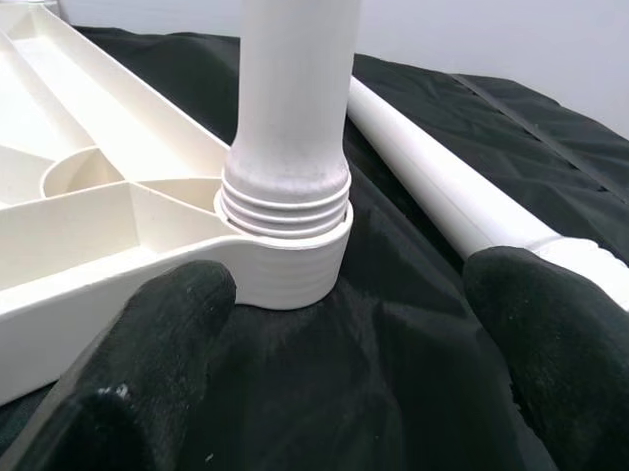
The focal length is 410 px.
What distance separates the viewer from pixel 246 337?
13.5 cm

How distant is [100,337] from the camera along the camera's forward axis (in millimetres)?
65

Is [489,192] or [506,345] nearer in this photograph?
[506,345]

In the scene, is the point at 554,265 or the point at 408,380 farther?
the point at 408,380

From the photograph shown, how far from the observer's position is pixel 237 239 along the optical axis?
12.7cm

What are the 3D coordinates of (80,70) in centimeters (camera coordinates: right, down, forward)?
(-18.7, -13.2, 31.9)

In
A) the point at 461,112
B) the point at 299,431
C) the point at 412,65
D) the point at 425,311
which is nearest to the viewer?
the point at 299,431

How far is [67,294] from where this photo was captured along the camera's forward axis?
10.0cm

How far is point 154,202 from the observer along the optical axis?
14.6 cm

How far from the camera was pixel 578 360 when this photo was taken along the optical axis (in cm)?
6.4

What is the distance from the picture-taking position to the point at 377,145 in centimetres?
26.7

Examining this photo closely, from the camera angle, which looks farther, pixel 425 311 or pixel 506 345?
pixel 425 311

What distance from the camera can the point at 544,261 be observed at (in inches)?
3.25

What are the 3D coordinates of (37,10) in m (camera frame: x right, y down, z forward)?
(-0.256, -0.208, 0.370)

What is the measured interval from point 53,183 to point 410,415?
14.9cm

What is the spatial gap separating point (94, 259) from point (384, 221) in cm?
12.8

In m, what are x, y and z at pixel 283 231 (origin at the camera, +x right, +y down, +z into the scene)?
(-0.010, -0.001, 0.129)

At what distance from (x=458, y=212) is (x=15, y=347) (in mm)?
165

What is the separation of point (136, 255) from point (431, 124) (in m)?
0.31

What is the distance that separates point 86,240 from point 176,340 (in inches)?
3.97

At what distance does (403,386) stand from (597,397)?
2.72 inches

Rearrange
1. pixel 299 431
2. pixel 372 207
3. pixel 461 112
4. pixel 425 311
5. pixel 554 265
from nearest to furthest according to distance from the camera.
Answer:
pixel 554 265, pixel 299 431, pixel 425 311, pixel 372 207, pixel 461 112

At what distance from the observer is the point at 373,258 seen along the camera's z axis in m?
0.18
